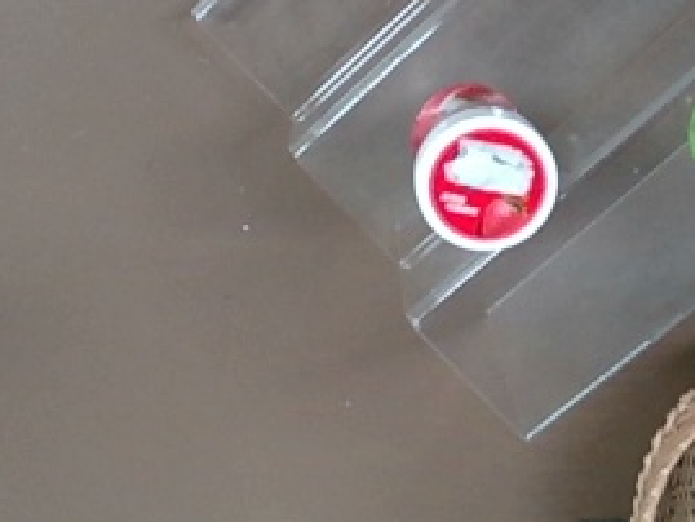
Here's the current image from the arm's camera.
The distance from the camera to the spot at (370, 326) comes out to 58.7 centimetres.
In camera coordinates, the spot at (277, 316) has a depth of 58.6 centimetres.
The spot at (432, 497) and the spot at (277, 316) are 15.1 centimetres apart.
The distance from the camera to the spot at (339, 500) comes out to 62.6 centimetres.
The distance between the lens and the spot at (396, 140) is 54.9 centimetres.
